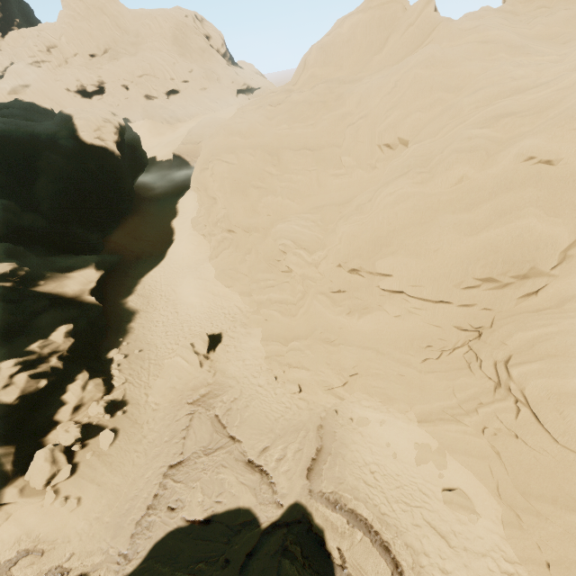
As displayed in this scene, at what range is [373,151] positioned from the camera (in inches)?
629

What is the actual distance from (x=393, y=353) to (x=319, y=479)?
6518 mm

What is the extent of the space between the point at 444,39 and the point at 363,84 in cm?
425

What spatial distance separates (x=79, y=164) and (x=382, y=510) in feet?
127

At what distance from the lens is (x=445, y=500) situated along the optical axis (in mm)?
11141

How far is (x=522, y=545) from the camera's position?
9.52m

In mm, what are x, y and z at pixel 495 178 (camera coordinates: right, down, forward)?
(6770, -3568, 9398)

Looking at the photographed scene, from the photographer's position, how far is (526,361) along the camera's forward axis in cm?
852

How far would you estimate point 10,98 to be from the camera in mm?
56781

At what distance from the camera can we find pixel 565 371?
24.6 ft

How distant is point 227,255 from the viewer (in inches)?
950

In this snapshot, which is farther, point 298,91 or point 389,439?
point 298,91

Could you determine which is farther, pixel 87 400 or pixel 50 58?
pixel 50 58

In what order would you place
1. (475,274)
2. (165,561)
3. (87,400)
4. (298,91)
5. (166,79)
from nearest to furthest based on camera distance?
(475,274), (165,561), (87,400), (298,91), (166,79)

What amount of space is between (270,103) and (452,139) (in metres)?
15.6

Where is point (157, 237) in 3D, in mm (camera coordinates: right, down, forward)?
(-14817, -5793, 32812)

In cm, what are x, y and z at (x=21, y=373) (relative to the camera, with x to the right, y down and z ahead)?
(-1411, 450, 1523)

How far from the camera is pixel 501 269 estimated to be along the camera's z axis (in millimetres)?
9070

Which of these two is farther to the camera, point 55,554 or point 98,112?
point 98,112

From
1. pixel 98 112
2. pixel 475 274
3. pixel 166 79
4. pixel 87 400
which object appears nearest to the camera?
pixel 475 274

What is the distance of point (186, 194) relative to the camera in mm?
37594

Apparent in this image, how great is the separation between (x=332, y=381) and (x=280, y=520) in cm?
623

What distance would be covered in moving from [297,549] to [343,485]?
111 inches
